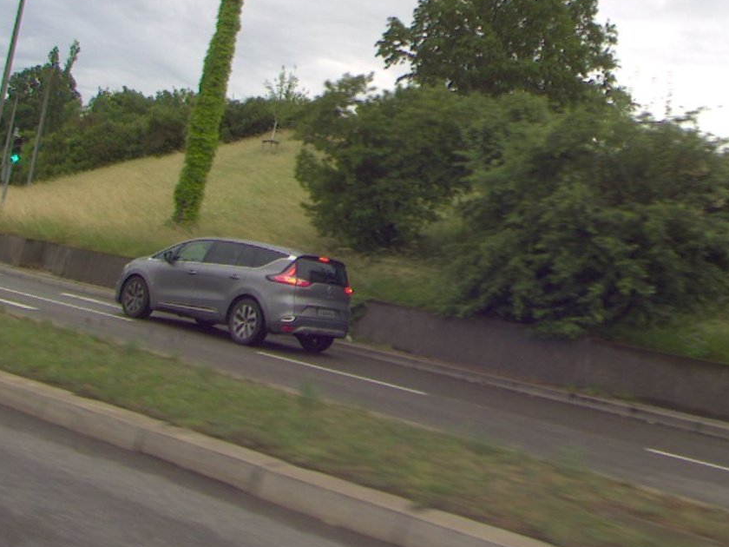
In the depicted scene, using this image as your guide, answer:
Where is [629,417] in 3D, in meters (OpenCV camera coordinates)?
(4.01, 2.08, 12.65)

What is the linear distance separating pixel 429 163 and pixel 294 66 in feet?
71.6

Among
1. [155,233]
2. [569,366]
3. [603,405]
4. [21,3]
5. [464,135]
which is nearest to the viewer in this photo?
[603,405]

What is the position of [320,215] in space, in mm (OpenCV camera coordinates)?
(-1011, -1323, 20537)

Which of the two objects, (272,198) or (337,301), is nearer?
(337,301)

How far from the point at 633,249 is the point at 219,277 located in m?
6.74

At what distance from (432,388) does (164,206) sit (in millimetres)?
18255

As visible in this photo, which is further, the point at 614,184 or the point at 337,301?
the point at 614,184

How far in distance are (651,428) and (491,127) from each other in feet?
25.6

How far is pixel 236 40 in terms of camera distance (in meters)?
23.9

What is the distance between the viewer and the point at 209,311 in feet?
47.6

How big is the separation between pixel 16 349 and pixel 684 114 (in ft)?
35.5

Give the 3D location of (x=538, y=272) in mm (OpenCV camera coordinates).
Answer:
(2999, -25, 14523)

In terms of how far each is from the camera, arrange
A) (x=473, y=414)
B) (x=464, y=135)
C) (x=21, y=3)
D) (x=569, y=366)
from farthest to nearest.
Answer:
(x=21, y=3)
(x=464, y=135)
(x=569, y=366)
(x=473, y=414)

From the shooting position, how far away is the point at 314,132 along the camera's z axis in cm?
1881

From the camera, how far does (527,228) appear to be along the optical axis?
1445cm

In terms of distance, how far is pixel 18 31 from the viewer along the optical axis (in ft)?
142

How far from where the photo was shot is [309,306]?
13.2m

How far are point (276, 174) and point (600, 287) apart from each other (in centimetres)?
2048

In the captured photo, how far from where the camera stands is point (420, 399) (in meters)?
10.5

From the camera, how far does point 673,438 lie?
11.0 metres

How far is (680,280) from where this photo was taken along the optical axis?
1387 cm

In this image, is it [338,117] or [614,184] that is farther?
[338,117]
